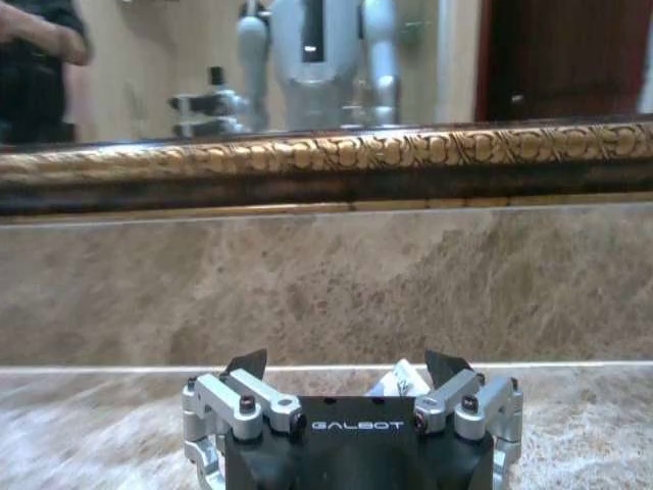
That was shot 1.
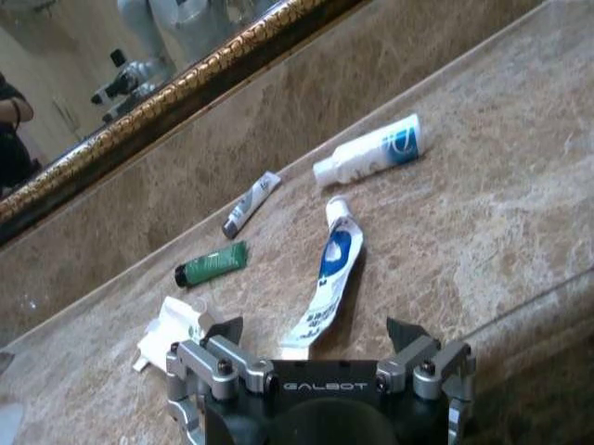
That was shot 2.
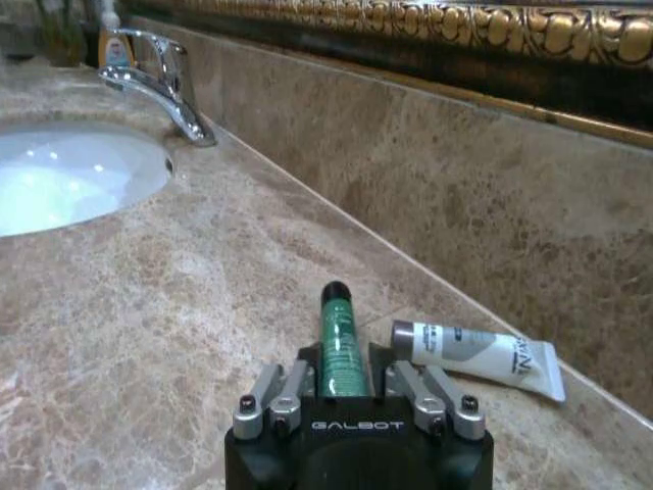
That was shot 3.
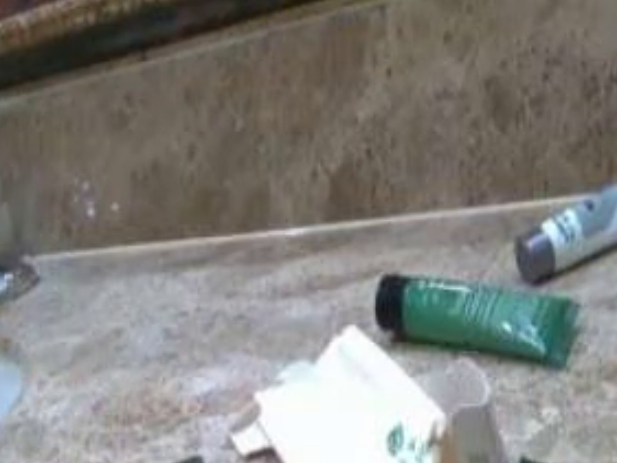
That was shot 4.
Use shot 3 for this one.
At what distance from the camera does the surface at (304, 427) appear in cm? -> 12.6
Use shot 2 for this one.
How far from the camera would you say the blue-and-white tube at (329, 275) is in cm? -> 30.3
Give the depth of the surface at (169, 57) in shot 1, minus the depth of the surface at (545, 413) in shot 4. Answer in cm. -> 191.4
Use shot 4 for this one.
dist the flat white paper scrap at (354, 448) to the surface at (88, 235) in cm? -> 46.5
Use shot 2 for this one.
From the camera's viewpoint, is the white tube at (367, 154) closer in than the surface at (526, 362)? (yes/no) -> No
